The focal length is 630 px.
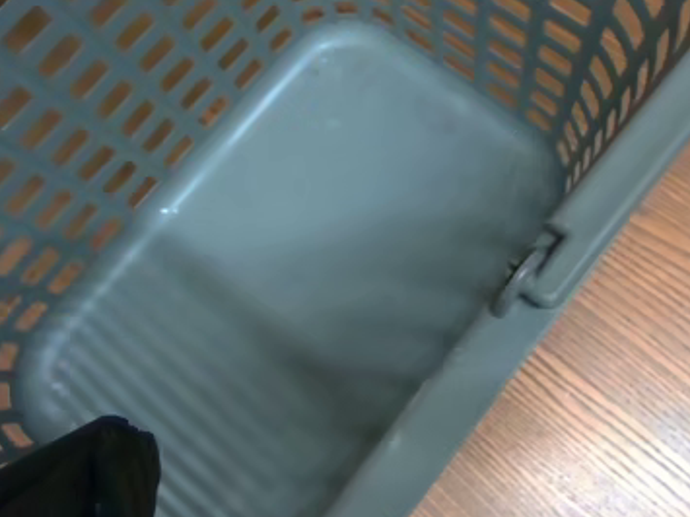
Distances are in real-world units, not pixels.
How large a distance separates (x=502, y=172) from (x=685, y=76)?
0.873 feet

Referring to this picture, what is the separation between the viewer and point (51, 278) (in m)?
0.434

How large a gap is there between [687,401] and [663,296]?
2.75 inches

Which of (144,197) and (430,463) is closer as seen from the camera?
(430,463)

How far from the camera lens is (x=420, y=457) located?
0.523 feet

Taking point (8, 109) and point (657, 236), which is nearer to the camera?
point (8, 109)

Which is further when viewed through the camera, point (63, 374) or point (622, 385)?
point (63, 374)

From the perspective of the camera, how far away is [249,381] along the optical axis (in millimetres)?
433

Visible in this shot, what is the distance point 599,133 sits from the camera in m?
0.318

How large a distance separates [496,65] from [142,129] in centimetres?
22.4

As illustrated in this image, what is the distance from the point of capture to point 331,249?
0.439 meters

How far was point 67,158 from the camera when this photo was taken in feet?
1.284

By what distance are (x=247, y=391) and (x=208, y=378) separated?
1.12 inches

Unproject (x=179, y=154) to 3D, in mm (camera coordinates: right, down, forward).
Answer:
(-111, -72, 454)

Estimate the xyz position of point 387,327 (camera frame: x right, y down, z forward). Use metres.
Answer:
(0.029, 0.045, 0.420)

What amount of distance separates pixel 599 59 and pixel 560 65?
0.136ft

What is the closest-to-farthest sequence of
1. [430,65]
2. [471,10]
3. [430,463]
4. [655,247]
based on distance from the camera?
1. [430,463]
2. [471,10]
3. [655,247]
4. [430,65]

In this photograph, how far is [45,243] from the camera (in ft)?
1.349

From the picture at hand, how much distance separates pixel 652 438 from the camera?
1.261 ft

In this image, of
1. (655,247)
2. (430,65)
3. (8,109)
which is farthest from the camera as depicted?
(430,65)

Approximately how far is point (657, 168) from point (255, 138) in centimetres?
34.9

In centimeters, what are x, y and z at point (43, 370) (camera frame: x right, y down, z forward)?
(-19.9, 7.4, 46.1)

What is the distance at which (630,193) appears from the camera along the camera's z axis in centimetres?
15.4
